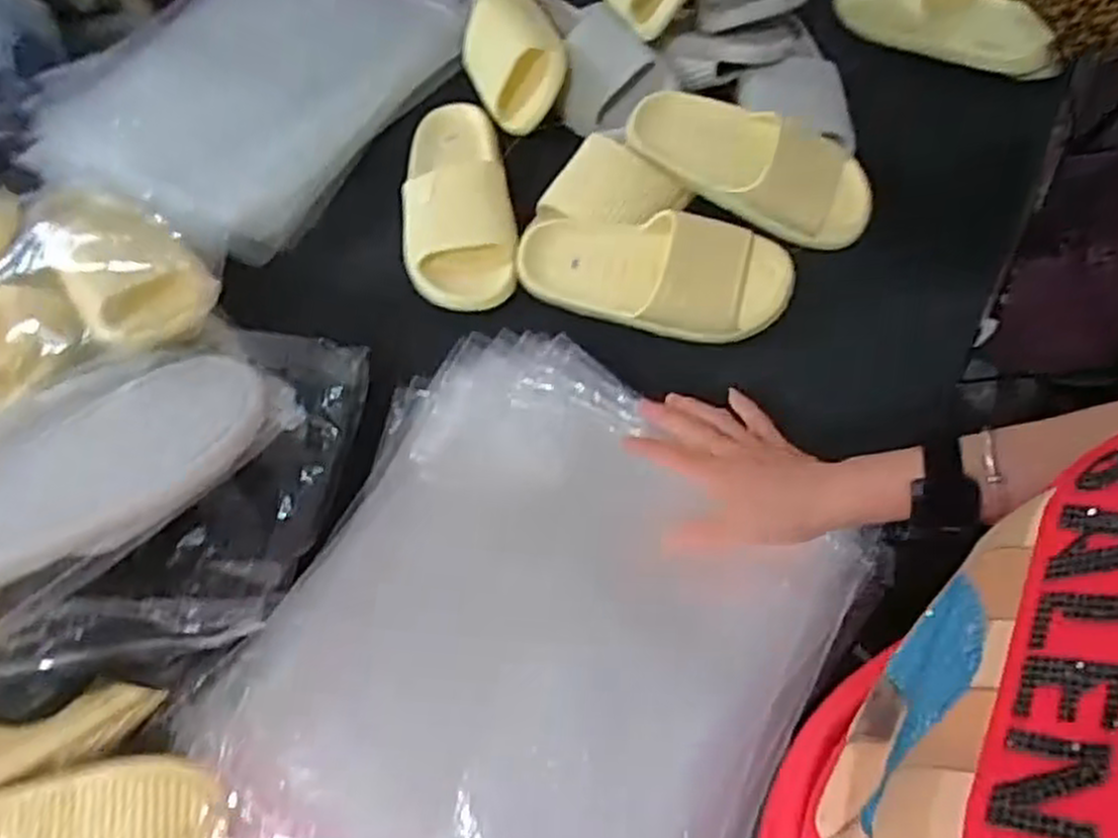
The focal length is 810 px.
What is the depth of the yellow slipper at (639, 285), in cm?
73.6
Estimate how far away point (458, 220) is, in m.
0.770
